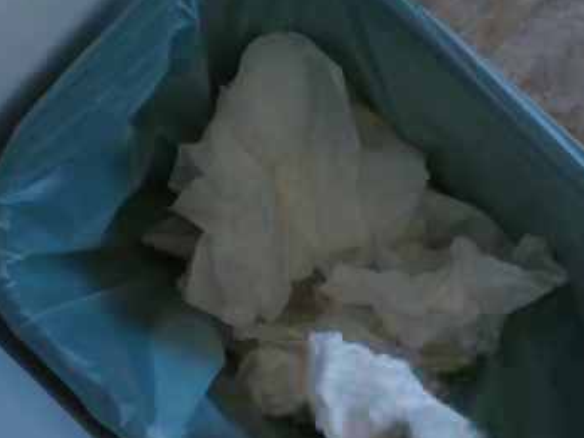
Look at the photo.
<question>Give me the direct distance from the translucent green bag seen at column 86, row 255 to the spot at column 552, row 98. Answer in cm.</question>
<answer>Roughly 48.2 centimetres.</answer>
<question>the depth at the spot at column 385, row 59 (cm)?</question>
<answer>Roughly 58.9 centimetres.</answer>
